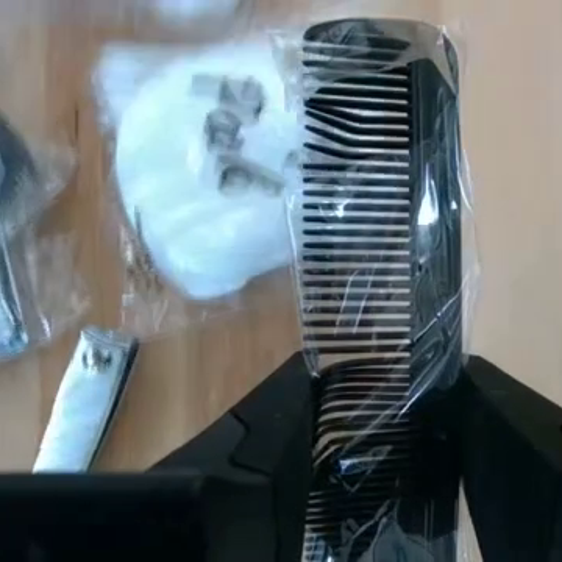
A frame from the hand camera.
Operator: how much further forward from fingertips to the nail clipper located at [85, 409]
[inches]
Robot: 0.9 in
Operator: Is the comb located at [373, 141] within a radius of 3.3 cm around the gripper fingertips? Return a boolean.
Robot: false
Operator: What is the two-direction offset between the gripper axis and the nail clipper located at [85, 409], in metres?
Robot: 0.080 m left, then 0.027 m down
